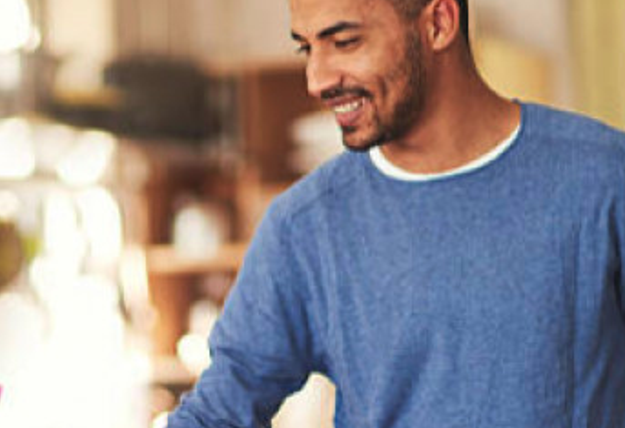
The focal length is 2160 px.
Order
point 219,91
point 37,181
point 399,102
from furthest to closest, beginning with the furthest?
1. point 219,91
2. point 37,181
3. point 399,102

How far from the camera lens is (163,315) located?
7111 mm

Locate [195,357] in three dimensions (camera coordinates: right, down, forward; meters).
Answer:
(-0.38, 0.47, 6.98)

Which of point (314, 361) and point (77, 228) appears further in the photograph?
point (77, 228)

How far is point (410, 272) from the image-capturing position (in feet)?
8.48

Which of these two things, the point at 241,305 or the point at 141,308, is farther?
the point at 141,308

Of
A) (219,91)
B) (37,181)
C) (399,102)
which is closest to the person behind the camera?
(399,102)

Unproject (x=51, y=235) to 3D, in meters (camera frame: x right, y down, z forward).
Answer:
(-0.82, 0.07, 6.81)

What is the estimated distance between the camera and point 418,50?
261cm

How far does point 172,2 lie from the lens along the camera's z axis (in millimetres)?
7365

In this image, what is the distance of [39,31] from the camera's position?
275 inches

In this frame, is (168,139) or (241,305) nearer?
(241,305)

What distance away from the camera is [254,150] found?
6946 millimetres

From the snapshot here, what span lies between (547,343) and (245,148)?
175 inches

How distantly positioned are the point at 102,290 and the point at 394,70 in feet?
14.7

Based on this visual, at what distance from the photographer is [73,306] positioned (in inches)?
270

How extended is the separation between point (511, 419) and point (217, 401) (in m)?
0.39

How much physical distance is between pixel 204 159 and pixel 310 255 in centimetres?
392

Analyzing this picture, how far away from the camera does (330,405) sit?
22.7ft

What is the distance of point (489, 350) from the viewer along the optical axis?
8.30 ft

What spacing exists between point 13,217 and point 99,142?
2.46 feet

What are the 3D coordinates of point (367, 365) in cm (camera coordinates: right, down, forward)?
(7, 18, 262)

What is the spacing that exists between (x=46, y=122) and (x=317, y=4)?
2.99 m
